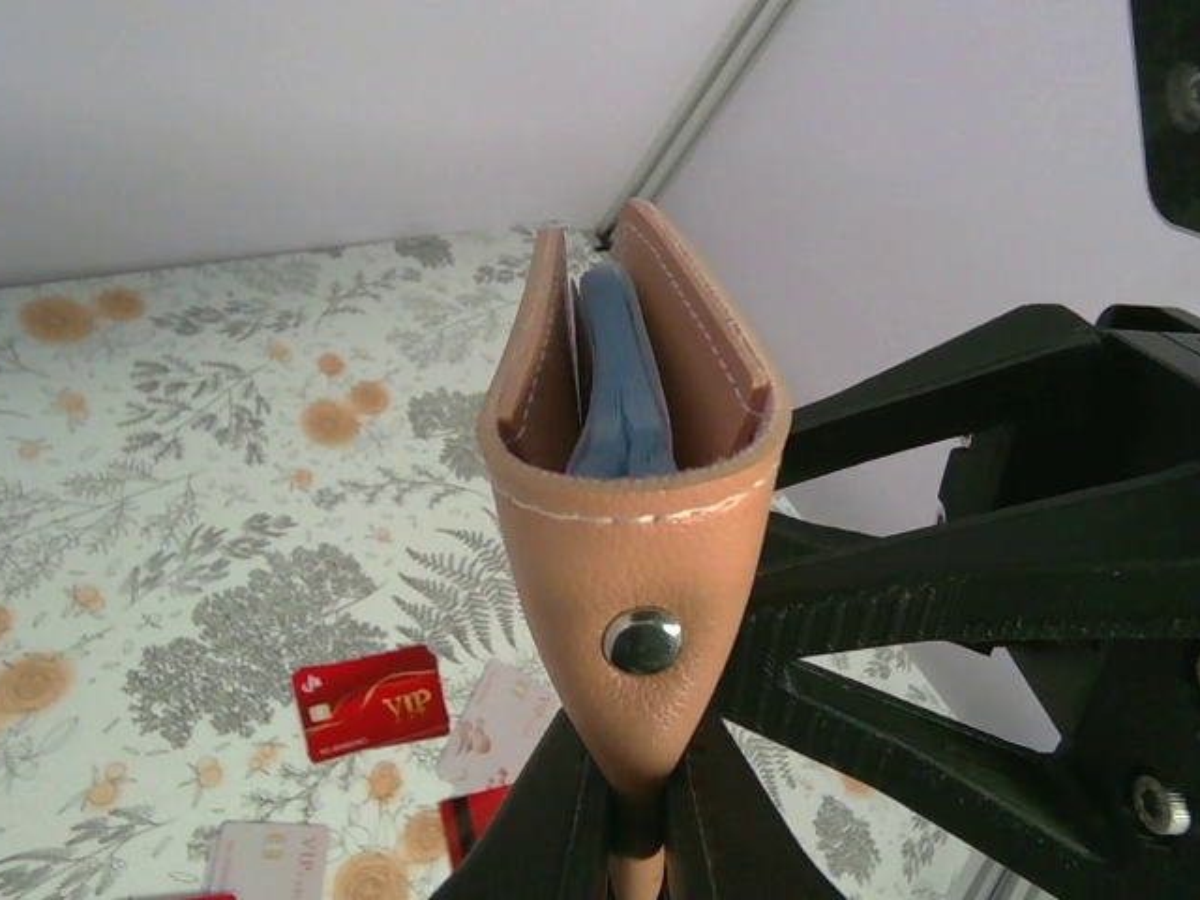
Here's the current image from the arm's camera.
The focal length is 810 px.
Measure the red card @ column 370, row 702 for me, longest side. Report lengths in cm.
roughly 8.4 centimeters
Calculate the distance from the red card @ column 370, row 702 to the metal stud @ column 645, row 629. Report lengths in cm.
roughly 46.6 centimeters
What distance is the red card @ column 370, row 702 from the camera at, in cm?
roughly 48.5 centimeters
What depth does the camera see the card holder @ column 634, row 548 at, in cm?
roughly 6.3 centimeters
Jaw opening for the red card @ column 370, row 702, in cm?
roughly 5.2 centimeters
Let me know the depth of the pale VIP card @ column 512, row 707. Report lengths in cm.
roughly 53.0 centimeters
